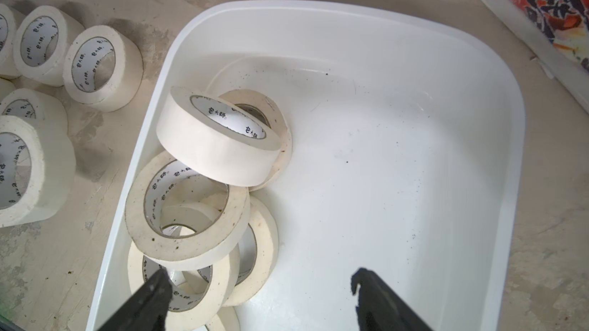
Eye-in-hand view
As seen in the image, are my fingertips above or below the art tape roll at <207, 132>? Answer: below
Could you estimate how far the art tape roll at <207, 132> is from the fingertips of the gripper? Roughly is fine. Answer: approximately 0.12m
